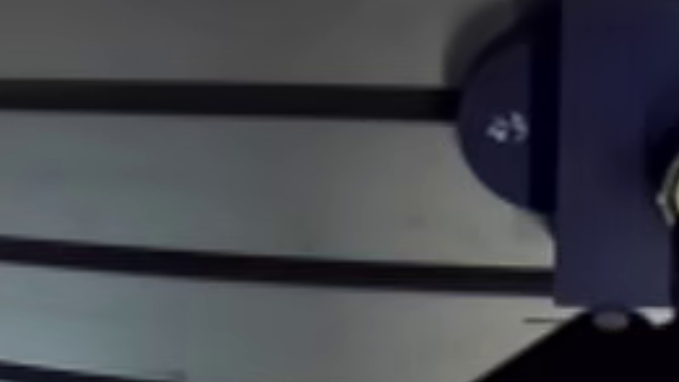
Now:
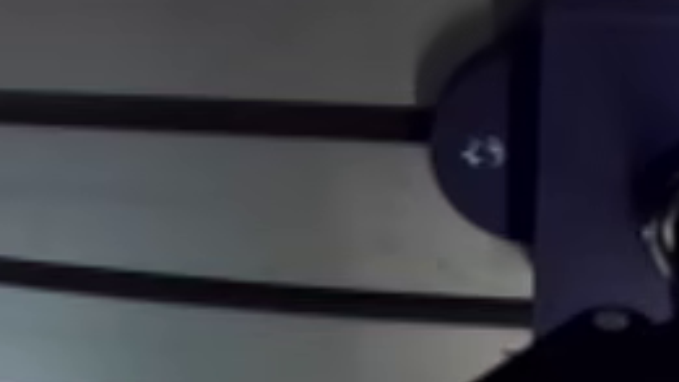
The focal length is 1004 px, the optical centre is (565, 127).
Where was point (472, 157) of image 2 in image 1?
[496, 133]
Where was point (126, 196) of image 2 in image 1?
[168, 177]
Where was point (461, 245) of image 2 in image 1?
[487, 217]
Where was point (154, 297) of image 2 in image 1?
[193, 275]
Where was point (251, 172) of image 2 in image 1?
[287, 153]
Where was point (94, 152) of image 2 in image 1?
[138, 136]
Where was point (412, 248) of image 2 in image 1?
[439, 221]
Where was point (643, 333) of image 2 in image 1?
on the gripper
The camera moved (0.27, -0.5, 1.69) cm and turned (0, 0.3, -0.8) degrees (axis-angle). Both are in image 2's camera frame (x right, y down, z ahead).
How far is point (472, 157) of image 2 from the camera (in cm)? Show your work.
Same point in image 1: (496, 133)
Lens distortion: small
Corrected for the turn = (496, 133) rotated by (0, -0.3, 0.8) degrees = (491, 132)
Shift in y = 132 - 157 = -25 px
Pixels from centre = 132 - 127 = 5 px
Depth = (focal length * move down - pixels from centre * move ahead) / shift = (1004 * (-0.5) - 5 * 1.69) / (-25) = (-502 - 8.45) / (-25) = -510.45 / (-25) = 20.4 cm
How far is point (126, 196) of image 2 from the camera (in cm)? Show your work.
Same point in image 1: (168, 177)
Lens distortion: too large to triangulate
Depth ~ 22.1 cm
